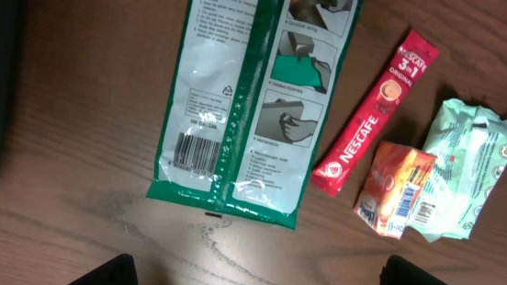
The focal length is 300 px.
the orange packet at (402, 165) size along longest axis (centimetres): 7.2
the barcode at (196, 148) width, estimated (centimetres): 3.6
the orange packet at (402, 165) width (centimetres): 4.6
